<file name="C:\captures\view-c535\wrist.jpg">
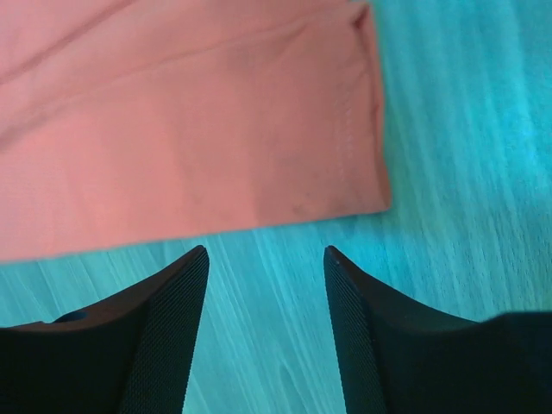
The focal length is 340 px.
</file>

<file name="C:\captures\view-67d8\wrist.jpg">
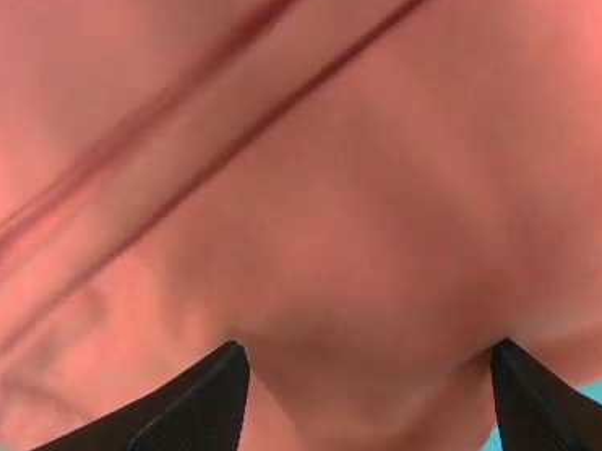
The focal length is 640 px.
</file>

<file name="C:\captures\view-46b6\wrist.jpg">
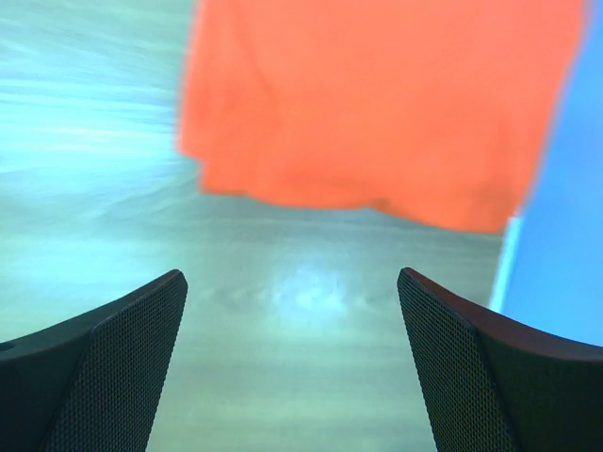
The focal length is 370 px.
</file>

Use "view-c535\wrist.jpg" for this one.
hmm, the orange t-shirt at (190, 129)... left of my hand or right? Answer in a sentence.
The orange t-shirt at (190, 129) lies to the gripper's left.
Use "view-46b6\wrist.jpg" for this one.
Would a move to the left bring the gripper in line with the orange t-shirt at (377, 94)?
no
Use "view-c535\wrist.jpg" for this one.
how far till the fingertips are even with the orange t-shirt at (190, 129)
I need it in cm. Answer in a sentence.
Along the tool axis, the orange t-shirt at (190, 129) sits beyond the tool tip by 8.1cm.
